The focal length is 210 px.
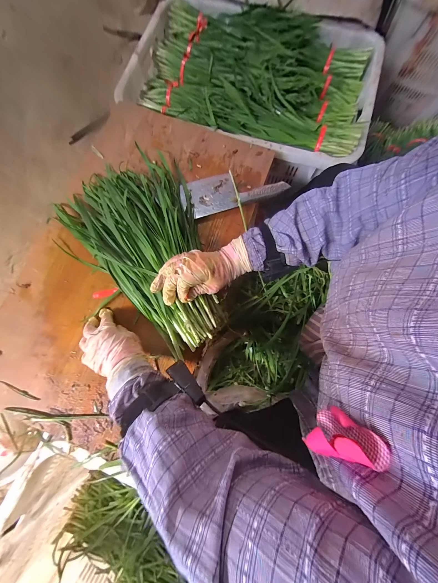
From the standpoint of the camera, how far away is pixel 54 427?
386mm

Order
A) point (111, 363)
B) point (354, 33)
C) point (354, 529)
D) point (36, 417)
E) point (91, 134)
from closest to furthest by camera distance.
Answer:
point (354, 529) < point (111, 363) < point (36, 417) < point (354, 33) < point (91, 134)

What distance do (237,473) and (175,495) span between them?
0.186 feet

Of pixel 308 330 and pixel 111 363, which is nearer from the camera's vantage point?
pixel 111 363

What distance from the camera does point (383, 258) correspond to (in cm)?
21.2

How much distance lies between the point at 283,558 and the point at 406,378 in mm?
147

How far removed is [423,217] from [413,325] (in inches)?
4.09

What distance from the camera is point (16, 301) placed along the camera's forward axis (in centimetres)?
42.5

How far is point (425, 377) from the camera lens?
14.8 cm

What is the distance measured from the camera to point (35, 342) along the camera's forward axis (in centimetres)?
41.5

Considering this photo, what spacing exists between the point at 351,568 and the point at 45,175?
4.188 ft

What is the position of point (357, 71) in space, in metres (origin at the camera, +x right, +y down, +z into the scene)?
(0.333, -0.531, 0.495)

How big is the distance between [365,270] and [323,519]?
21.4cm

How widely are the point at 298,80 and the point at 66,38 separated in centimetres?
118.8

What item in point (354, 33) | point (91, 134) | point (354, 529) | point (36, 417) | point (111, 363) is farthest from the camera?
point (91, 134)

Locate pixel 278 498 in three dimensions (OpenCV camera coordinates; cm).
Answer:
(4.5, 15.7, 15.6)

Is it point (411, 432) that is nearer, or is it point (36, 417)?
point (411, 432)

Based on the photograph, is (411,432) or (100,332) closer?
(411,432)

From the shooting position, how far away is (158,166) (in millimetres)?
473

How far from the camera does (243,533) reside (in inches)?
5.82

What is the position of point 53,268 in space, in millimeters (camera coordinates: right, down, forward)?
(-354, -49, 439)

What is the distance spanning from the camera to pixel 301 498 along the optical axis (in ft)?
0.500

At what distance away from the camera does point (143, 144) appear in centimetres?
48.9
